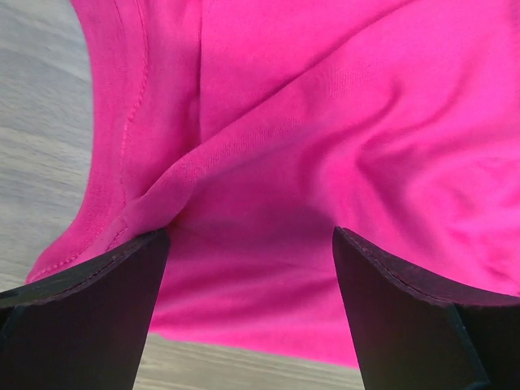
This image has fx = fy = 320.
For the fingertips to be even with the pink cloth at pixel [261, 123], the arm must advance 2.8 cm.
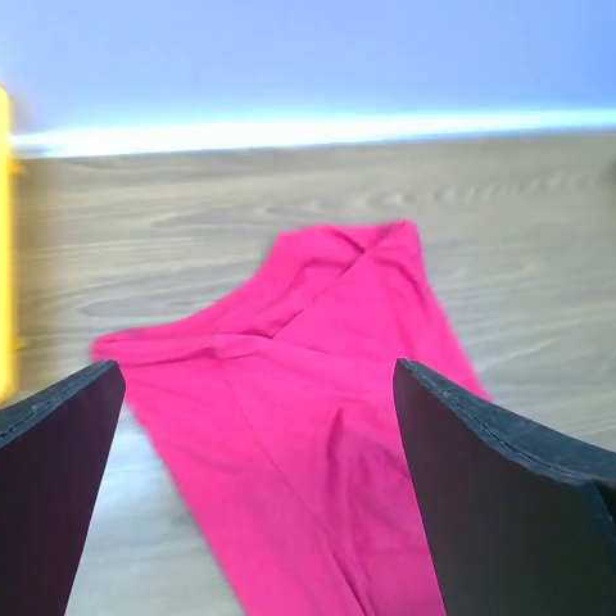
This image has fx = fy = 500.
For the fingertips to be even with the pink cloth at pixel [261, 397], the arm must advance 11.6 cm.
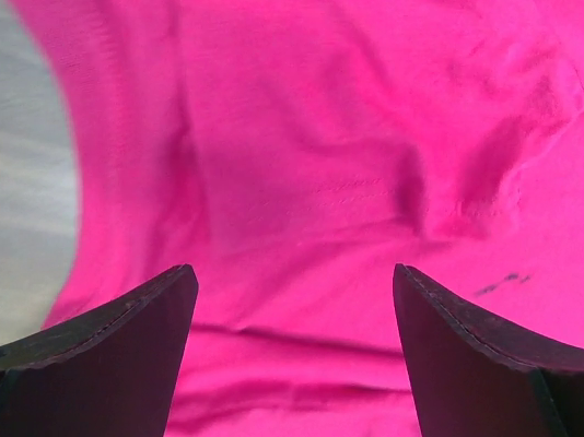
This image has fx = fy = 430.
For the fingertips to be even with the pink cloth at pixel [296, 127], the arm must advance 7.3 cm.
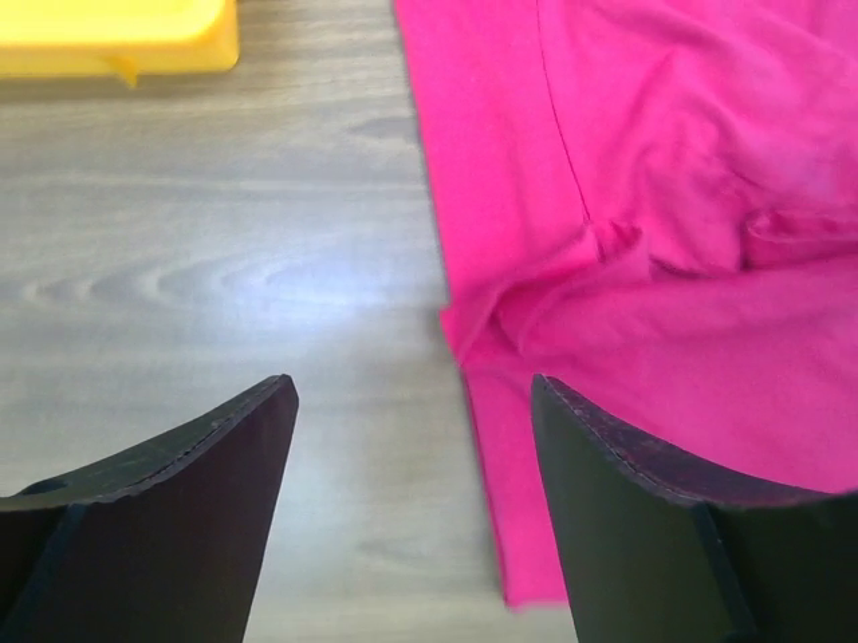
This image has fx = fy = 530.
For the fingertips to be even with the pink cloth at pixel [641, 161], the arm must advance 14.8 cm.
